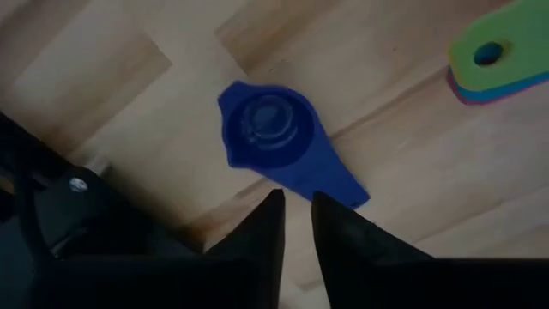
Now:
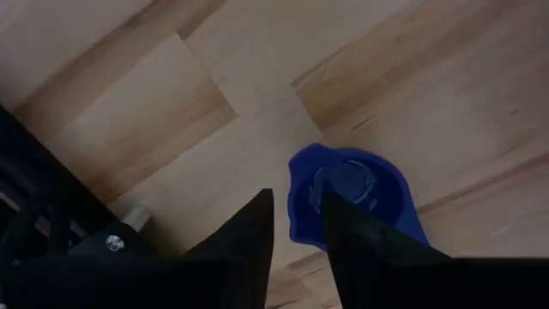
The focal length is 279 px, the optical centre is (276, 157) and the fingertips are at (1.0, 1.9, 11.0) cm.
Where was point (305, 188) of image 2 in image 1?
[236, 120]
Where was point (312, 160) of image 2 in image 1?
[236, 96]
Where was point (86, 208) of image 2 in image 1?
[45, 160]
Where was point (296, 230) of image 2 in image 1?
[233, 157]
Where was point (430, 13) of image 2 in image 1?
out of view
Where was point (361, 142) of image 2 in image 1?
[279, 80]
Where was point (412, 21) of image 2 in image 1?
out of view
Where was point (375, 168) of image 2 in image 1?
[291, 101]
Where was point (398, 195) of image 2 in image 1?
[310, 124]
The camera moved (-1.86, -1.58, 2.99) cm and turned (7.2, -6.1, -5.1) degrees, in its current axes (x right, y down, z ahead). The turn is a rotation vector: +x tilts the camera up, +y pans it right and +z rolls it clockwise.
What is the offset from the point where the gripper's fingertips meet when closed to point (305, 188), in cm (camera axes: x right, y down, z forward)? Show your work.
Match in image 1: (236, 120)
Lens distortion: small
Corrected for the turn = (236, 120) rotated by (-7.2, 6.1, 5.1) degrees = (268, 153)
Disparity in x = 268 − 305 = -37 px
Pixels from centre = 268 − 276 = -8 px
Depth = (focal length × move right − pixels from centre × move ahead) ÷ disparity = (279 × (-1.86) − (-8) × 2.99) ÷ (-37) = (-518.94 − (-23.92)) ÷ (-37) = -495.02 ÷ (-37) = 13.4 cm
Right of the camera = (x − centre x) × depth ÷ focal length = (305 − 276) × 13.4 ÷ 279 = 1.4 cm
Down from the camera = (y − centre y) × depth ÷ focal length = (188 − 157) × 13.4 ÷ 279 = 1.5 cm
From the fingertips = (right, down, depth) − fingertips = (1.4, 1.5, 13.4) − (1.0, 1.9, 11.0) = (0.4, -0.4, 2.4) cm
Between the fingers? no
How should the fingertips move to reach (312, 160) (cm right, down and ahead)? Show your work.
Match in image 1: (236, 96)
Lens distortion: small
Corrected for the turn = (236, 96) rotated by (-7.2, 6.1, 5.1) degrees = (270, 130)
Disparity in x = 270 − 312 = -42 px
Pixels from centre = 270 − 276 = -6 px
Depth = (focal length × move right − pixels from centre × move ahead) ÷ disparity = (279 × (-1.86) − (-6) × 2.99) ÷ (-42) = (-518.94 − (-17.94)) ÷ (-42) = -501 ÷ (-42) = 11.9 cm
Right of the camera = (x − centre x) × depth ÷ focal length = (312 − 276) × 11.9 ÷ 279 = 1.5 cm
Down from the camera = (y − centre y) × depth ÷ focal length = (160 − 157) × 11.9 ÷ 279 = 0.1 cm
From the fingertips = (right, down, depth) − fingertips = (1.5, 0.1, 11.9) − (1.0, 1.9, 11.0) = (0.5, -1.8, 0.9) cm
Between the fingers? maybe
